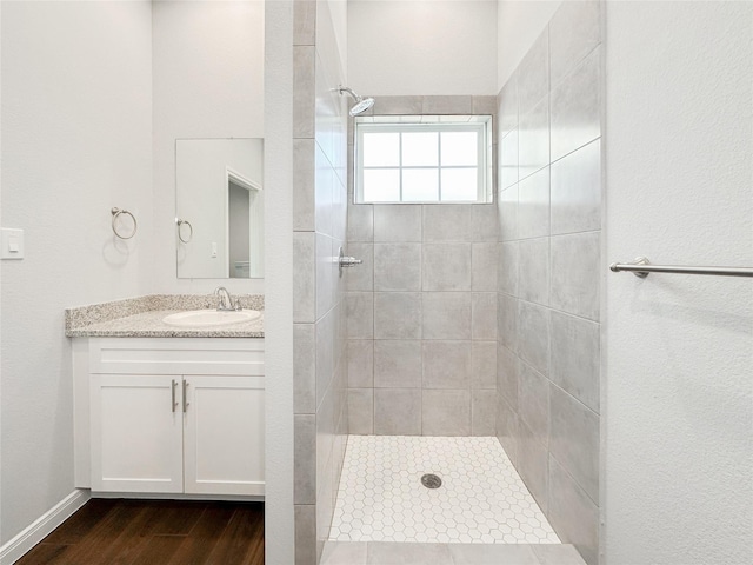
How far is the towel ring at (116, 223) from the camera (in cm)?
215.3
